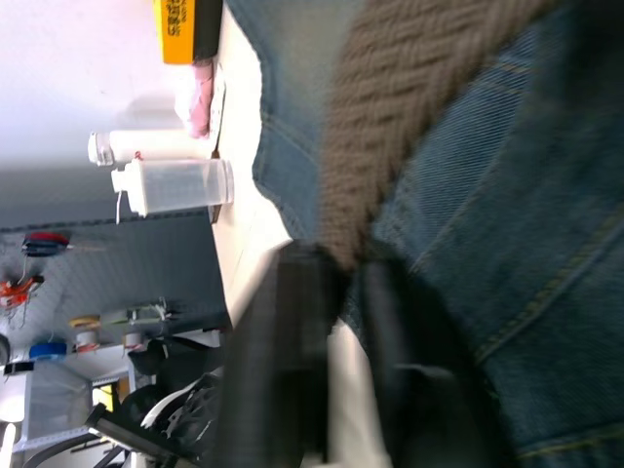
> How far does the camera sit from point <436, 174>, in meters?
0.160
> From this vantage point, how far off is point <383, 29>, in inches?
2.7
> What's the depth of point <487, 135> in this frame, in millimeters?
136
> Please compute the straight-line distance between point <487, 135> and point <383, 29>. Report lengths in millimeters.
85
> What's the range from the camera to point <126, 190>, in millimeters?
533
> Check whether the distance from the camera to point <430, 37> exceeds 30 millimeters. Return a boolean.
True
